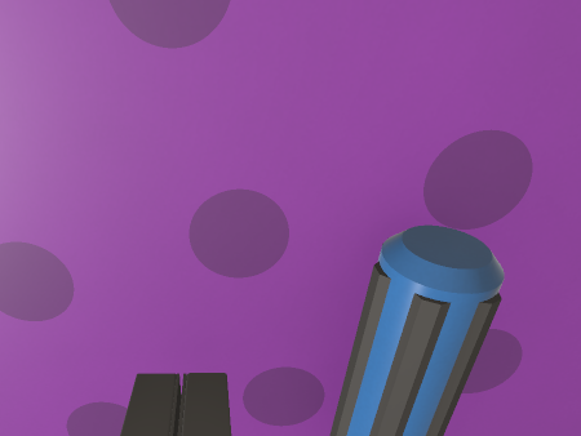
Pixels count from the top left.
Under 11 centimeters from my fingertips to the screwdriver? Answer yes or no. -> yes
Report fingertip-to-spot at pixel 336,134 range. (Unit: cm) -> 6.1 centimeters
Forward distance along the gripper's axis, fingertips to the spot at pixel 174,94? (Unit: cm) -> 1.3 centimeters
